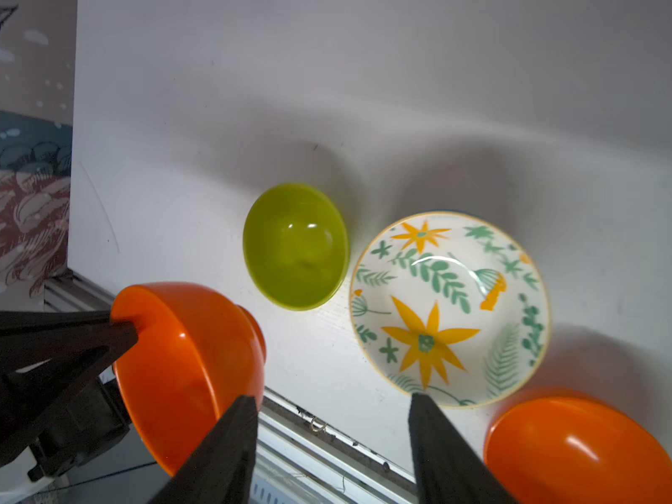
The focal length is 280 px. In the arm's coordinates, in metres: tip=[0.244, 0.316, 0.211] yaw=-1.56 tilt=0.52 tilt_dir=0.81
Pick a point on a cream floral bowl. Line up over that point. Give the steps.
Cream floral bowl: at (450, 303)
Spot straight below the gripper: (401, 295)
Error right in the image ≈ 0.037 m
Error up in the image ≈ -0.002 m
Image right, in the arm's axes = (cos(yaw), sin(yaw)) = (cos(-1.56), sin(-1.56)) = (0.011, -1.000)
Image up, in the arm's axes = (-sin(yaw), cos(yaw)) = (1.000, 0.011)
Move = error right × image right + error up × image up = 0.037 × (0.011, -1.000) + (-0.002) × (1.000, 0.011) = (-0.002, -0.037) m
Goal = tip + move = (0.244, 0.316) + (-0.002, -0.037) = (0.242, 0.279) m
Distance to move = √((-0.002)² + (-0.037)²) = 0.037 m
Lined up to begin with (within 0.02 m)? 0.037 ≥ 0.02, so no
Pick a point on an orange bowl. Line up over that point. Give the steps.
Orange bowl: at (186, 313)
Spot straight below the gripper: (401, 295)
Error right in the image ≈ -0.086 m
Error up in the image ≈ 0.015 m, ignoring height (the point only appears below the landing spot because of the viewpoint)
Image right, in the arm's axes = (cos(yaw), sin(yaw)) = (cos(-1.56), sin(-1.56)) = (0.011, -1.000)
Image up, in the arm's axes = (-sin(yaw), cos(yaw)) = (1.000, 0.011)
Move = error right × image right + error up × image up = -0.086 × (0.011, -1.000) + 0.015 × (1.000, 0.011) = (0.014, 0.086) m
Goal = tip + move = (0.244, 0.316) + (0.014, 0.086) = (0.258, 0.402) m
Distance to move = √(0.014² + 0.086²) = 0.087 m
Lined up to begin with (within 0.02 m)? 0.087 ≥ 0.02, so no
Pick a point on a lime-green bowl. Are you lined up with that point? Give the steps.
Lime-green bowl: at (295, 233)
Spot straight below the gripper: (401, 295)
Error right in the image ≈ -0.115 m
Error up in the image ≈ 0.043 m
Image right, in the arm's axes = (cos(yaw), sin(yaw)) = (cos(-1.56), sin(-1.56)) = (0.011, -1.000)
Image up, in the arm's axes = (-sin(yaw), cos(yaw)) = (1.000, 0.011)
Move = error right × image right + error up × image up = -0.115 × (0.011, -1.000) + 0.043 × (1.000, 0.011) = (0.042, 0.115) m
Goal = tip + move = (0.244, 0.316) + (0.042, 0.115) = (0.286, 0.431) m
Distance to move = √(0.042² + 0.115²) = 0.122 m
Lined up (within 0.02 m)? 0.122 ≥ 0.02, so no
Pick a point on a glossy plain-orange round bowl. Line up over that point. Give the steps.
Glossy plain-orange round bowl: at (567, 452)
Spot straight below the gripper: (401, 295)
Error right in the image ≈ 0.133 m
Error up in the image ≈ -0.117 m
Image right, in the arm's axes = (cos(yaw), sin(yaw)) = (cos(-1.56), sin(-1.56)) = (0.011, -1.000)
Image up, in the arm's axes = (-sin(yaw), cos(yaw)) = (1.000, 0.011)
Move = error right × image right + error up × image up = 0.133 × (0.011, -1.000) + (-0.117) × (1.000, 0.011) = (-0.116, -0.134) m
Goal = tip + move = (0.244, 0.316) + (-0.116, -0.134) = (0.128, 0.182) m
Distance to move = √((-0.116)² + (-0.134)²) = 0.177 m
Lined up to begin with (within 0.02 m)? 0.177 ≥ 0.02, so no
